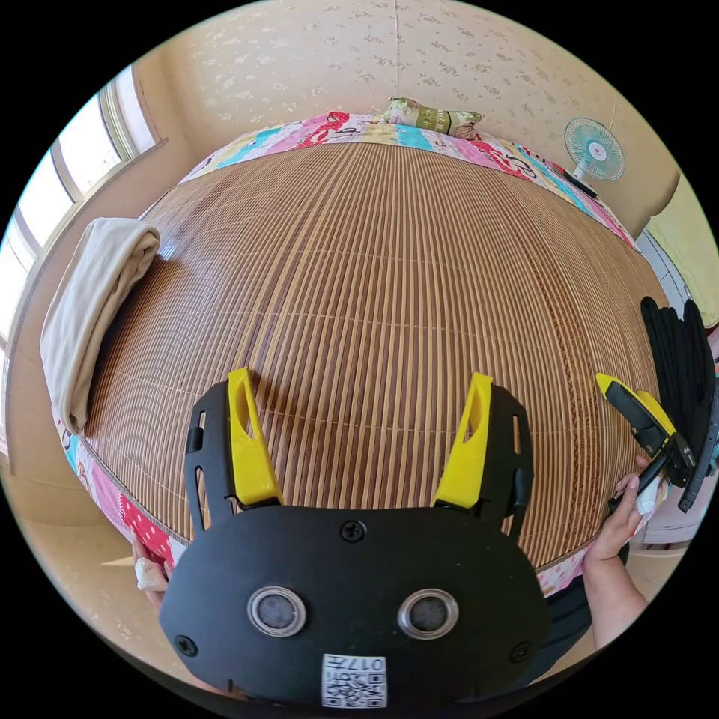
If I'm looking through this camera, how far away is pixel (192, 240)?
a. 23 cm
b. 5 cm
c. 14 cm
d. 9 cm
a. 23 cm
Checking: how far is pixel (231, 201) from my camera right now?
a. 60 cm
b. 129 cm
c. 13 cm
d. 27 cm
d. 27 cm
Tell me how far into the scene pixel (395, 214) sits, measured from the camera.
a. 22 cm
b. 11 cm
a. 22 cm
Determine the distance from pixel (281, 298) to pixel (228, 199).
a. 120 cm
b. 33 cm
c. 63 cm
b. 33 cm
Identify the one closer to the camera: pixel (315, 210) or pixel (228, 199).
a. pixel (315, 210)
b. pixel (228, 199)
a. pixel (315, 210)
